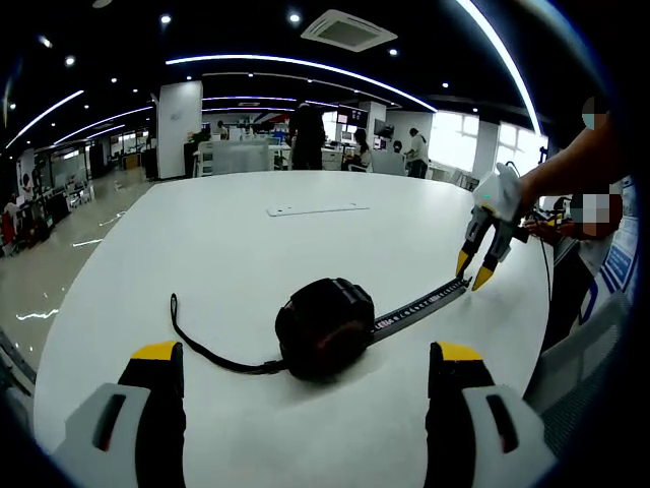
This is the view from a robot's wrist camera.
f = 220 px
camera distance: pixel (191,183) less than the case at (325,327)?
No.
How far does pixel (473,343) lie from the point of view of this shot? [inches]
8.0 inches, roughly.
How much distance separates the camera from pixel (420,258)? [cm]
Depth: 38.7 centimetres.
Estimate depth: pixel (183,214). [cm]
About 48.2 centimetres from the camera.
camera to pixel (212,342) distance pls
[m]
0.191 metres from the camera.
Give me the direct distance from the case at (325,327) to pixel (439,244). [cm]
42.9 centimetres or so.
